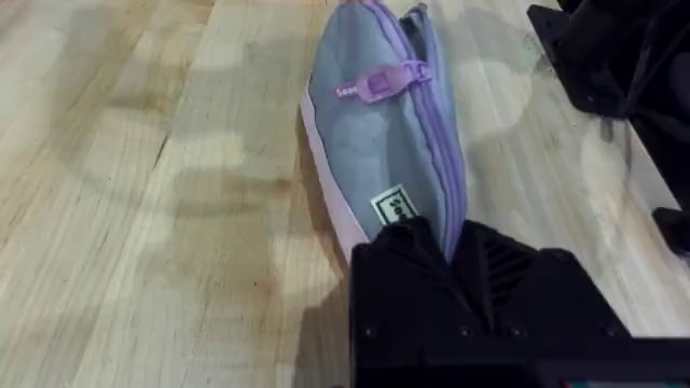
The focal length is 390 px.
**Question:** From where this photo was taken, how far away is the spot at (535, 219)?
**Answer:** Approximately 311 millimeters.

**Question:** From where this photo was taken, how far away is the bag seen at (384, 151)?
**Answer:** Approximately 213 millimeters.

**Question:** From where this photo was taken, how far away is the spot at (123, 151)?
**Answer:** Approximately 259 millimeters.

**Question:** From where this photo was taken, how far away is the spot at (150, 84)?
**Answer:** Approximately 298 millimeters.

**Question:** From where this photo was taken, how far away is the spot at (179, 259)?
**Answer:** Approximately 226 millimeters.

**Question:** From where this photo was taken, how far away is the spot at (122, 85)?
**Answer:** Approximately 291 millimeters.

